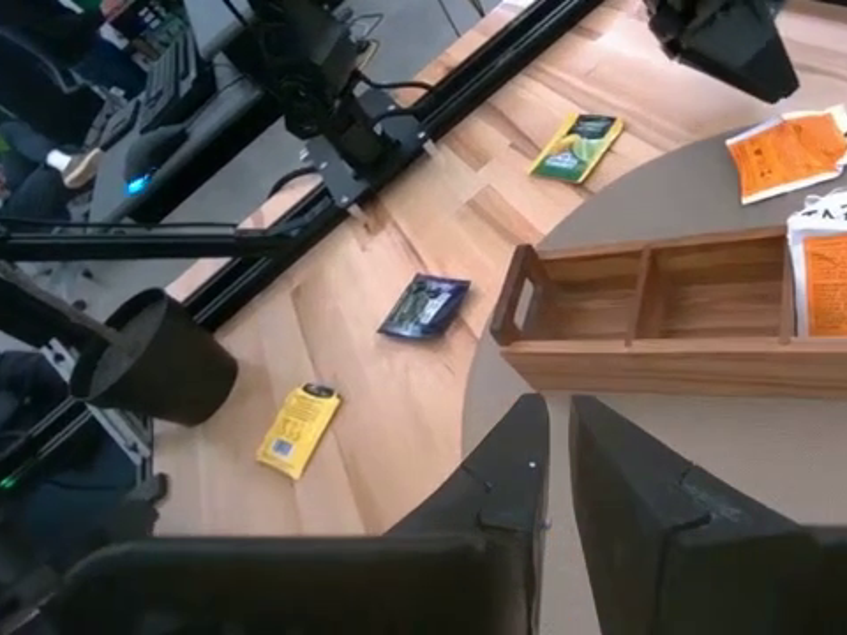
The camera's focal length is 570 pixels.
Imagine arms parked at each side of the frame. Which arm, right or left, would need to stretch less to reach the brown wooden tray @ (646, 316)?

right

Would the yellow-green packet @ (576, 149) be in the half of this photo touching the neighbouring image if the neighbour went on the left?

no

A hand sweeping in sideways from the left side of the frame would come level with which one first, the yellow-green packet @ (576, 149) or the orange-and-white packet @ (796, 150)?

the yellow-green packet

Before grasping, the arm should get the orange-and-white packet @ (796, 150) into the image centre. Should the camera yaw right or left?

right

